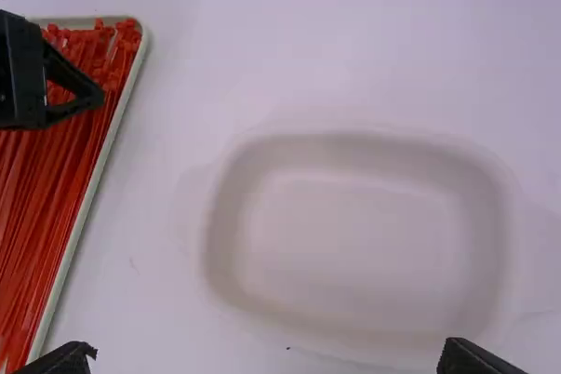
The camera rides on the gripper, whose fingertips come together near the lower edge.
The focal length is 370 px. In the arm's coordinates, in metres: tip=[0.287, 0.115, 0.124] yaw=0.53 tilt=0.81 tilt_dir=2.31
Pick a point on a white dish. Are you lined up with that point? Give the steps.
White dish: pixel (361, 246)
Spot straight below the gripper: (316, 356)
Error right in the image ≈ 0.033 m
Error up in the image ≈ 0.074 m
Image right, in the arm's axes = (cos(yaw), sin(yaw)) = (cos(0.53), sin(0.53)) = (0.863, 0.506)
Image up, in the arm's axes = (-sin(yaw), cos(yaw)) = (-0.506, 0.863)
Move = error right × image right + error up × image up = 0.033 × (0.863, 0.506) + 0.074 × (-0.506, 0.863) = (-0.009, 0.081) m
Target = tip + move = (0.287, 0.115) + (-0.009, 0.081) = (0.278, 0.196) m
Length of the move = √((-0.009)² + 0.081²) = 0.081 m
Lined up (within 0.02 m)? 0.081 ≥ 0.02, so no
